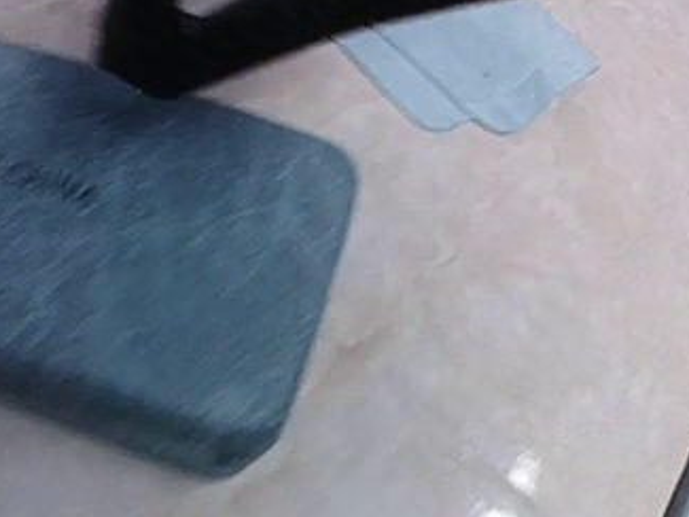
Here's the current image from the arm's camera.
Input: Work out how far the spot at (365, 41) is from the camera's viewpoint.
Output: 0.215 m from the camera.
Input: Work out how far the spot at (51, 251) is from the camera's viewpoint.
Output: The spot at (51, 251) sits about 0.126 m away.
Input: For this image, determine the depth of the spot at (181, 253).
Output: Close to 0.132 m.
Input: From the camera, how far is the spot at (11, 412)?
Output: The spot at (11, 412) sits about 0.142 m away.
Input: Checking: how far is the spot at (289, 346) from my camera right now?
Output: Depth: 0.129 m.
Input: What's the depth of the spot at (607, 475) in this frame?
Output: That's 0.170 m.
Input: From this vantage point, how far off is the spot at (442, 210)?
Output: The depth is 0.193 m.
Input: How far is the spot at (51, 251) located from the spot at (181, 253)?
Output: About 0.023 m.
